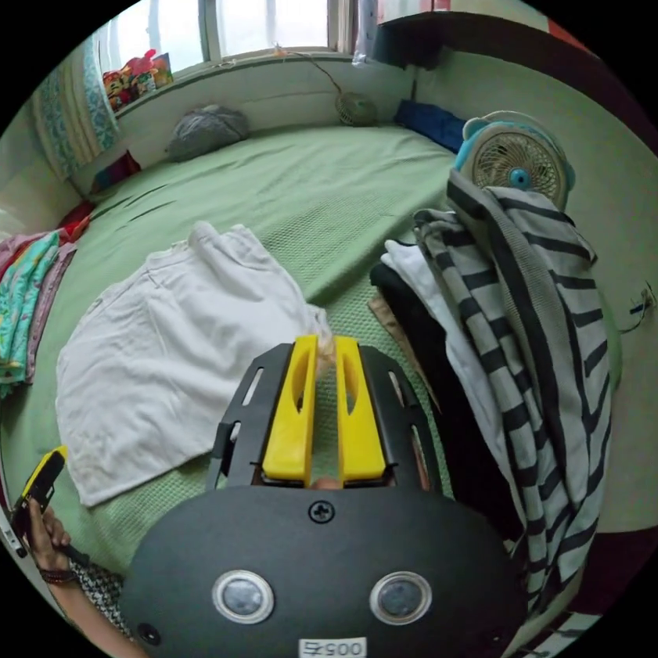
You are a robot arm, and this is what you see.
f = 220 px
(1) Based on this photo, what's the distance between the spot at column 481, row 375 and the spot at column 504, row 337? I need it in centimeters. Leave out the unit.
Solution: 3.5
(2) Check: the spot at column 504, row 337 nearer than 3.7 cm to camera? Write 1 for yes and 0 for no.
Solution: 0
(3) In this picture, how far from the camera is the spot at column 481, row 375? I need it in centimeters. Leave out the unit.
Solution: 11.7
(4) I'm wondering how far the spot at column 460, row 178 is from the spot at column 480, row 381. I need it in centimeters. Leave out the unit.
Solution: 13.1
(5) Verify: the spot at column 460, row 178 has smaller depth from the camera than the spot at column 387, row 233. Write 1 for yes and 0 for no.
Solution: 1
